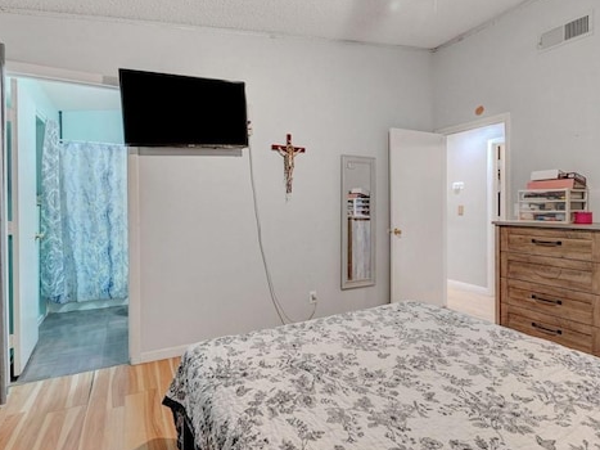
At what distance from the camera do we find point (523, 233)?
2717mm

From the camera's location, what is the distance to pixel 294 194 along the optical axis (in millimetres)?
3374

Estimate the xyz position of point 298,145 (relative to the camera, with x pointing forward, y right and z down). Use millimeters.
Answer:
(3362, -12, -722)

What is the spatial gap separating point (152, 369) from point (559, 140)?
355cm

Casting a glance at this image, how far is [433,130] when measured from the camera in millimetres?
4005

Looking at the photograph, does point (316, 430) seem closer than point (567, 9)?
Yes

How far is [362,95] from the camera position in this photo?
3625 millimetres

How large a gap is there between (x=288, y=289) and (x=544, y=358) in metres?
2.21

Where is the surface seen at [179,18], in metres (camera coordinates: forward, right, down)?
(2.89, -0.95, -1.63)

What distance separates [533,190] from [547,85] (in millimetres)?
893

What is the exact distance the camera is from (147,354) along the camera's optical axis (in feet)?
9.71

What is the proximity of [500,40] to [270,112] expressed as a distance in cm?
212

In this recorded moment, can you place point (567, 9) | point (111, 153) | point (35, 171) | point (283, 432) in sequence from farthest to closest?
1. point (111, 153)
2. point (35, 171)
3. point (567, 9)
4. point (283, 432)

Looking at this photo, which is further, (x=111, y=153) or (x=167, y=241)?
(x=111, y=153)

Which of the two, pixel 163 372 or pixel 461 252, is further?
pixel 461 252

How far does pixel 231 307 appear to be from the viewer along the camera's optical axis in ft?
10.6

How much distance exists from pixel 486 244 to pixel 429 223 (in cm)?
135

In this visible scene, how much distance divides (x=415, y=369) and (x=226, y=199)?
217cm

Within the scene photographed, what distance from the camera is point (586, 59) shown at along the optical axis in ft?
8.62

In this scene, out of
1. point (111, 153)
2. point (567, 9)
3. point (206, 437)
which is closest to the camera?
point (206, 437)

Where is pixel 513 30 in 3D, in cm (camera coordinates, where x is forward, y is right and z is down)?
(308, 181, -166)

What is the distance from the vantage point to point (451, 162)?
531 cm

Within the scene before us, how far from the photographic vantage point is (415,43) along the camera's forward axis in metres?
3.66
